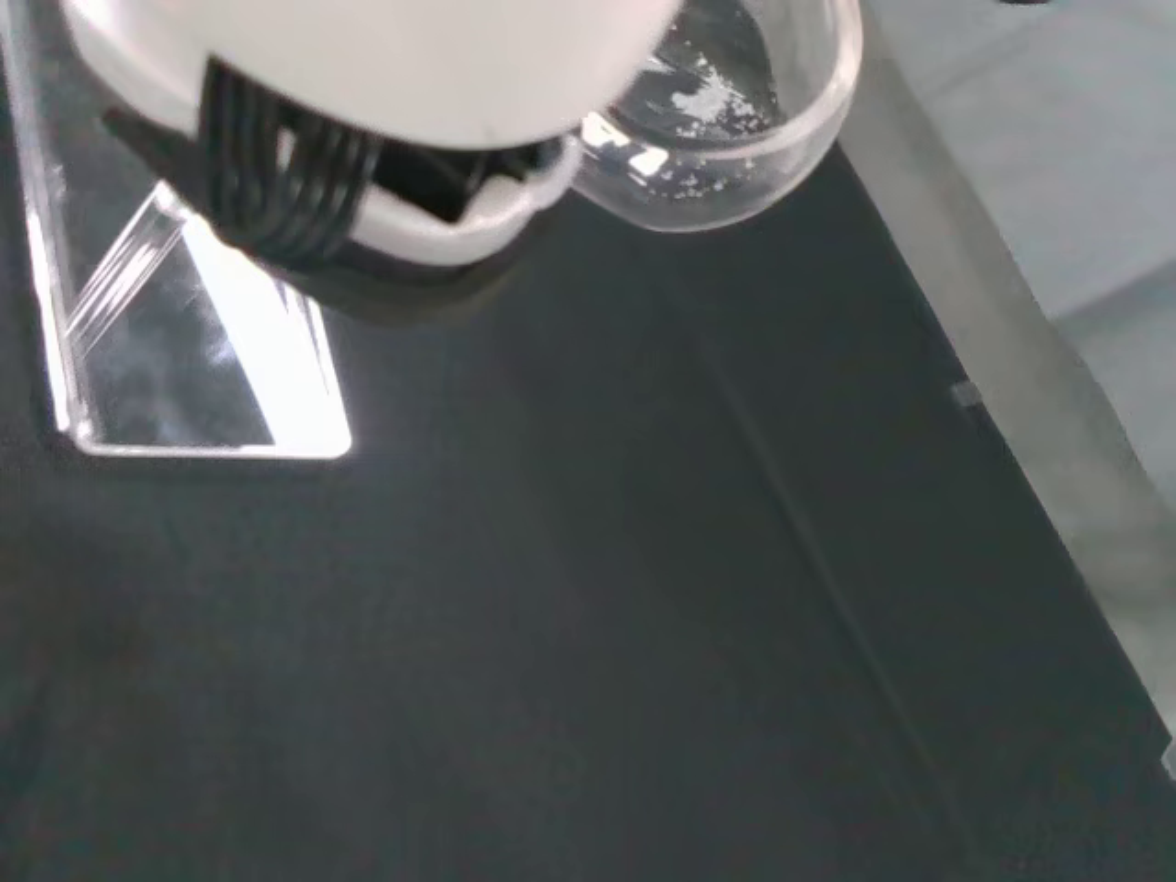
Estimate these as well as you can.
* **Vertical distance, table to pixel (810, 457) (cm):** 0.0
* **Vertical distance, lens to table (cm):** 31.5
